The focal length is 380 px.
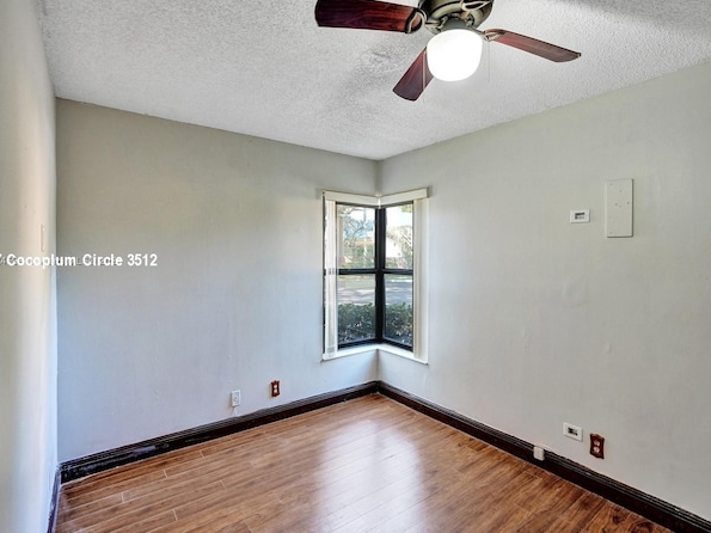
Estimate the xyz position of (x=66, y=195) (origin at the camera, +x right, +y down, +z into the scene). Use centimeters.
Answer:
(-177, -44, 229)

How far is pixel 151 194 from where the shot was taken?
2578 mm

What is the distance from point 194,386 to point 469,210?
8.16ft

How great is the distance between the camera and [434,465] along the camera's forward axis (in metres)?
2.55

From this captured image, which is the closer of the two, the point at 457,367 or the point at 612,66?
the point at 612,66

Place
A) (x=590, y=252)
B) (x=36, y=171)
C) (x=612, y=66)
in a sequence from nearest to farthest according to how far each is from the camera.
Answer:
(x=36, y=171) < (x=612, y=66) < (x=590, y=252)

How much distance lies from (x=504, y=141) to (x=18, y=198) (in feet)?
9.01

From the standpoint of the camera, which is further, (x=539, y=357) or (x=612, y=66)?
(x=539, y=357)

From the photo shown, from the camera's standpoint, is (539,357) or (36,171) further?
(539,357)

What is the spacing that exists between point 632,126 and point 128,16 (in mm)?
2564

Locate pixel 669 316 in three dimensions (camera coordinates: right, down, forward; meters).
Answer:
(1.66, 0.26, 2.03)

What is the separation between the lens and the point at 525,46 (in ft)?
4.55

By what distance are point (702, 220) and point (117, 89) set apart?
321 centimetres

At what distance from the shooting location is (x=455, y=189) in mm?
3111

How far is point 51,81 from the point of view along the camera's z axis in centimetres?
204

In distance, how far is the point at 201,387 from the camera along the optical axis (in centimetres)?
283

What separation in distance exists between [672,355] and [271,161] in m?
2.95

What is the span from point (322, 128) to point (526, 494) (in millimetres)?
2761

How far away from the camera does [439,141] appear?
126 inches

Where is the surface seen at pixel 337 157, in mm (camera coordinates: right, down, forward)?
(-169, -1029, 3540)

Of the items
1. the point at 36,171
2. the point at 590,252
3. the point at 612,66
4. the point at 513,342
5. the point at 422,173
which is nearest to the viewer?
the point at 36,171

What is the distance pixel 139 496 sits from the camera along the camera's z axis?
2197 millimetres

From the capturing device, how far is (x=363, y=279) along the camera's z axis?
12.7ft
